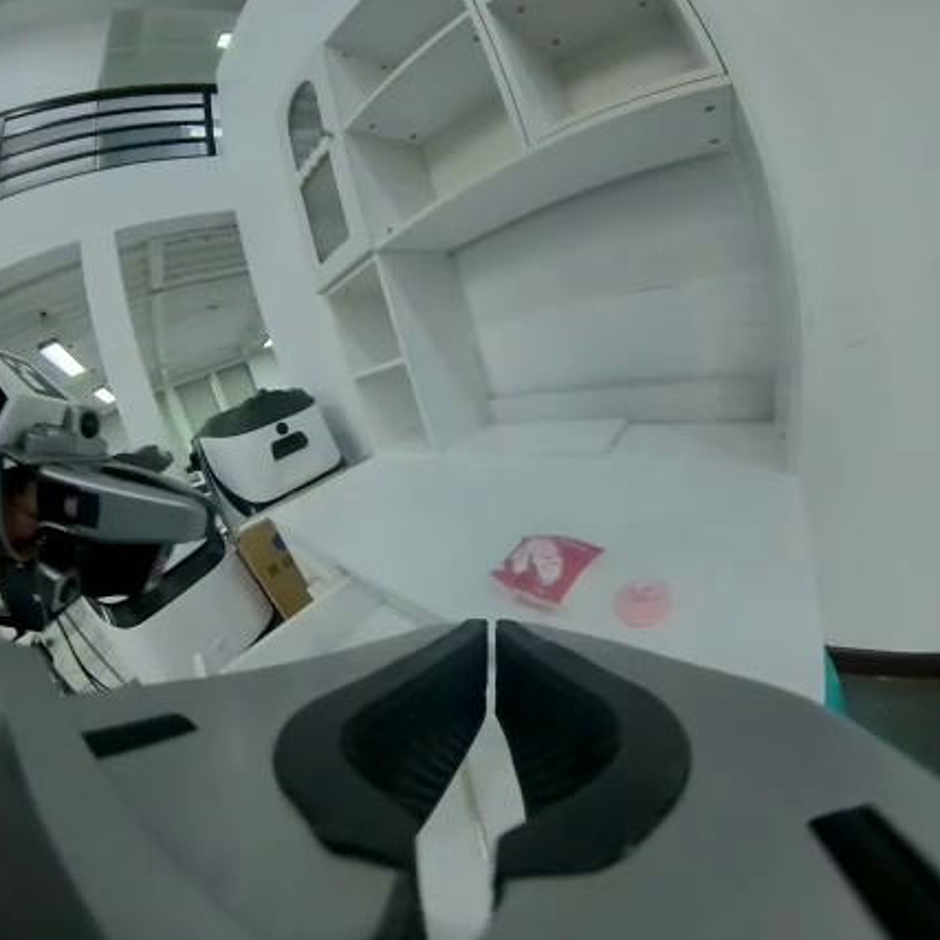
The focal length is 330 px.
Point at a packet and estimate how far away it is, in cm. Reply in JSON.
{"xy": [544, 569], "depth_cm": 30.4}
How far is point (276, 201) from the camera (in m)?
1.217
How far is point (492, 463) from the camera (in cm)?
68.5
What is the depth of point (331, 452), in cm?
146.1
